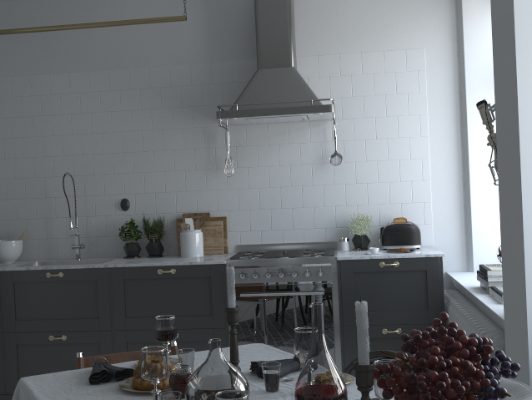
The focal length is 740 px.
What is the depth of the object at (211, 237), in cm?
583.8
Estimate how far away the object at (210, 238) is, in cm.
578.3
